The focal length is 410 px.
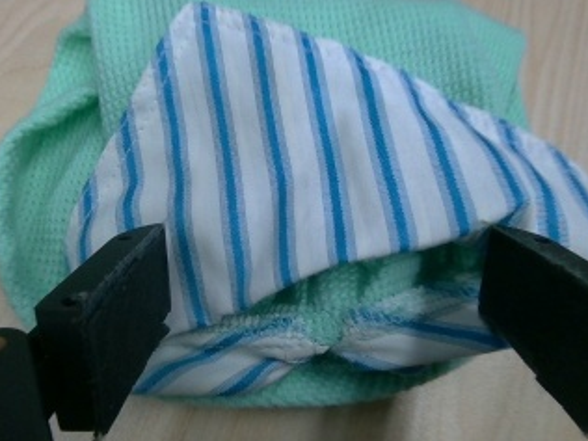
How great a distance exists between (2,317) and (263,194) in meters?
0.084

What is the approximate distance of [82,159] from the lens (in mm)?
112

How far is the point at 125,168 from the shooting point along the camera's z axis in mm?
98

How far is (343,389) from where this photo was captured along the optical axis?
0.098 meters

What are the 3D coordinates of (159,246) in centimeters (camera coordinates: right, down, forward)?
(-2.9, 0.6, 8.6)

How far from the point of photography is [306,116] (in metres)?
0.094

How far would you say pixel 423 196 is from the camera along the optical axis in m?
0.090

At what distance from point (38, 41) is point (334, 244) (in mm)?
138

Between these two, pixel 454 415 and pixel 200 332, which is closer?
pixel 200 332

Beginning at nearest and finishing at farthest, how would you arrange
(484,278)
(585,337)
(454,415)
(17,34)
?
1. (585,337)
2. (484,278)
3. (454,415)
4. (17,34)

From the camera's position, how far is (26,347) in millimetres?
60

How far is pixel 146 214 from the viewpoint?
0.095 m

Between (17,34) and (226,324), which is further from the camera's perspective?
(17,34)

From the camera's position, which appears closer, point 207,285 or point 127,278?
point 127,278

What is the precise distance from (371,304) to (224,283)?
3.5 centimetres

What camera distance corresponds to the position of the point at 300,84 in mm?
95

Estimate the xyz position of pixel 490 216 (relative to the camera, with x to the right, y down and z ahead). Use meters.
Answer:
(0.044, -0.001, 0.090)

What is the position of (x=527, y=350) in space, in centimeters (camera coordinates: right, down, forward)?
(4.5, 2.5, 7.8)

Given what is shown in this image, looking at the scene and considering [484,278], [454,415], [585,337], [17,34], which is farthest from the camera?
[17,34]

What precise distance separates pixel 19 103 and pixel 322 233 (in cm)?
12.0

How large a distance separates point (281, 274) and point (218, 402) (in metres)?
0.044

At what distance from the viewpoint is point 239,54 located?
9.8cm

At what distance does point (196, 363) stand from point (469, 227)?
0.069 metres
